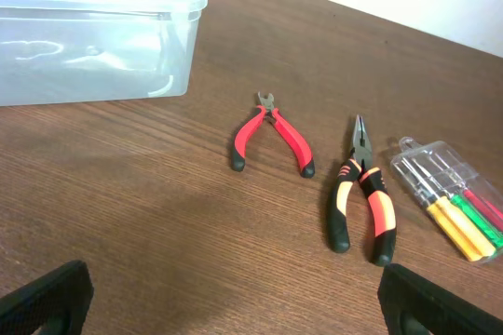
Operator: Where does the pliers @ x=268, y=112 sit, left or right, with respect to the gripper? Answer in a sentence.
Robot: In this image, the pliers @ x=268, y=112 sit on the gripper's right.
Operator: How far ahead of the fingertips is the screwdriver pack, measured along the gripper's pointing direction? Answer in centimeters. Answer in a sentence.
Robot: In the pointing direction, the distance still to close between the jaws and the screwdriver pack is 14 centimeters.
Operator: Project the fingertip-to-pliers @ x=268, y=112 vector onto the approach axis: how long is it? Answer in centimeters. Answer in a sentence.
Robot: The along-axis distance from the fingertips to the pliers @ x=268, y=112 works out to 23 centimeters.
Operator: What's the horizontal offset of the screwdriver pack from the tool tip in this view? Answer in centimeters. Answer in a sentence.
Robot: Relative to the jaws, the side-to-side position of the screwdriver pack is 20 centimeters right.
